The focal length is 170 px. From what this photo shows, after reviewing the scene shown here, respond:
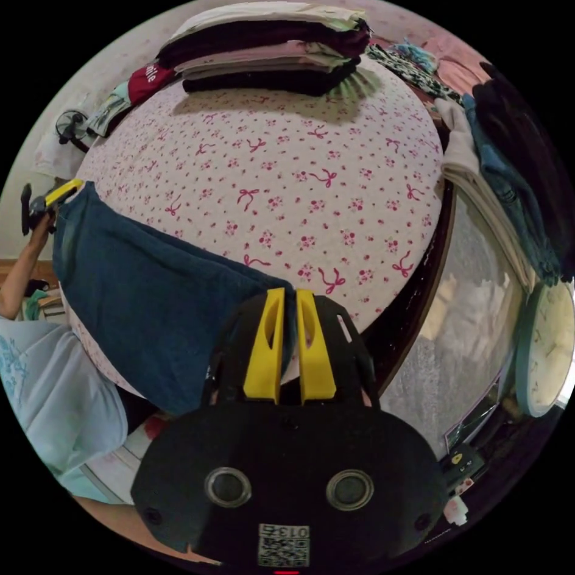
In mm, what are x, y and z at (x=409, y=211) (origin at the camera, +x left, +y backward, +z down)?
(-157, -175, -99)

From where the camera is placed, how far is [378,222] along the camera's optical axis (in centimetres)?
17.9

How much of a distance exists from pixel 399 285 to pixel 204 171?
30.3cm

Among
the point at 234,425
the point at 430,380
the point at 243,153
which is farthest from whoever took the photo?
the point at 243,153

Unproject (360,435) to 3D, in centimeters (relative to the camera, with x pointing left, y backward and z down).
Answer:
(-2.3, -3.9, 4.7)

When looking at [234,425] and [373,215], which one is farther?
[373,215]

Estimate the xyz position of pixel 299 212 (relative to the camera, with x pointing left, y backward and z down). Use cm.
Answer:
(-1.4, -18.7, -8.7)

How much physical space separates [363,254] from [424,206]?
0.408 ft

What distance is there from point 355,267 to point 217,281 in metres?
0.157

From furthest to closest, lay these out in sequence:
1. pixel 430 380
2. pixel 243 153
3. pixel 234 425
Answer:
pixel 243 153
pixel 430 380
pixel 234 425

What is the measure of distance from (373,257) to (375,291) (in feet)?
0.128

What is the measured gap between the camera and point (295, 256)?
0.188 meters

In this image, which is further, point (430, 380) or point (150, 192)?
point (150, 192)

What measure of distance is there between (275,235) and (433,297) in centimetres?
19.5

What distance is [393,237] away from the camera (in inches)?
7.01

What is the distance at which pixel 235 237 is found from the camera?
0.635 feet

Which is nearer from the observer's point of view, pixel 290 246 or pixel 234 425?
pixel 234 425

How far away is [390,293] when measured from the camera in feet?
0.585

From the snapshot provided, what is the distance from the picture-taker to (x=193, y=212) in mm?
199

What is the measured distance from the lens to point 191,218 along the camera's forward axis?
0.199 metres

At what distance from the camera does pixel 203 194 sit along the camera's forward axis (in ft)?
0.651

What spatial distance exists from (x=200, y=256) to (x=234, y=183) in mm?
104

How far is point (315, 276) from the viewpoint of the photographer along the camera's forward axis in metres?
0.186
